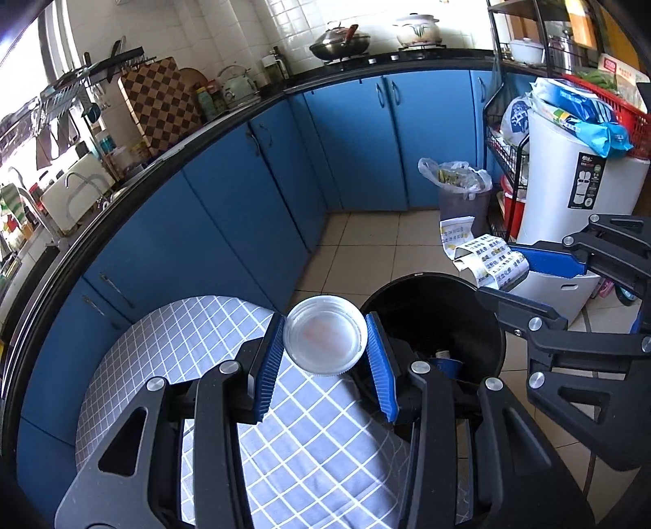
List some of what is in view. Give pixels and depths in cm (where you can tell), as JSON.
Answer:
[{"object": "clear lid", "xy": [324, 335]}, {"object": "table", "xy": [162, 338], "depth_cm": 34.0}]

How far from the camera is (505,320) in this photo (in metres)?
0.10

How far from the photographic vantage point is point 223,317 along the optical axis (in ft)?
1.10

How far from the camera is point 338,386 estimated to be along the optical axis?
0.742 ft

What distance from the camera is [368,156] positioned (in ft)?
3.71

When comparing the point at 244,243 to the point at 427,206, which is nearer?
the point at 244,243

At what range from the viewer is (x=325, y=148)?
116.5 cm

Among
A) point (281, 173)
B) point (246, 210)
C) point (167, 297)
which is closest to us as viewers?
point (167, 297)

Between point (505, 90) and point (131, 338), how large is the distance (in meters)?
1.39

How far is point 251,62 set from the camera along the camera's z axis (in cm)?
108.3

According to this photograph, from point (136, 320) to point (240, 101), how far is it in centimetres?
117.2

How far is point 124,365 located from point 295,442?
0.36m

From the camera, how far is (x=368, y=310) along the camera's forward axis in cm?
36.9

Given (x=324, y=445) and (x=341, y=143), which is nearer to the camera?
(x=324, y=445)

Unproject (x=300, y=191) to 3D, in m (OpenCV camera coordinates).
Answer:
(-0.115, -0.332, 1.150)

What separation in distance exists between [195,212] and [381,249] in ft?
2.82

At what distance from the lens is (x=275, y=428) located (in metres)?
0.21

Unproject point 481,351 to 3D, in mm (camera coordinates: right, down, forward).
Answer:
(272, 155, 354)
